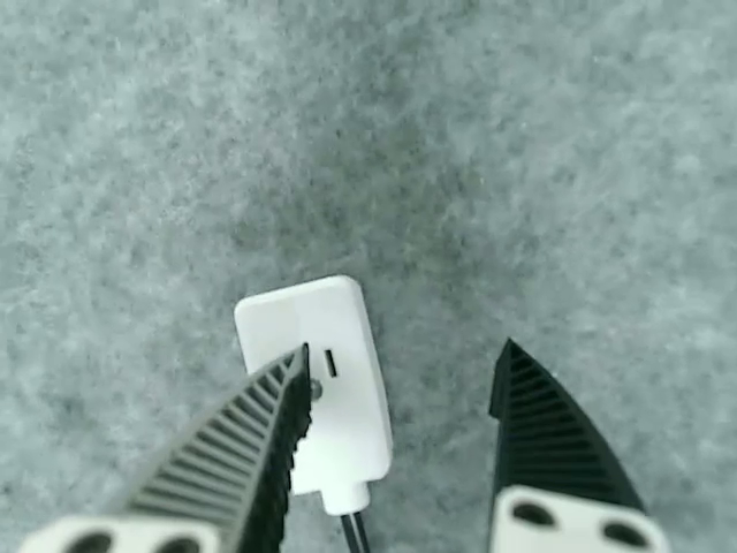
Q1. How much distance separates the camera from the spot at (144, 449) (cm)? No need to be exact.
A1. About 16 centimetres

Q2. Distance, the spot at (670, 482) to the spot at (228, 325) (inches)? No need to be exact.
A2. About 5 inches

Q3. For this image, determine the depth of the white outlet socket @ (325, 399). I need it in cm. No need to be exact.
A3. About 14 centimetres

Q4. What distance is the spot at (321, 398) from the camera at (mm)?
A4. About 144 millimetres

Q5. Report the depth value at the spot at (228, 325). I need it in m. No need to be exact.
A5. About 0.15 metres

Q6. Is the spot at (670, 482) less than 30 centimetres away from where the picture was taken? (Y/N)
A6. Y

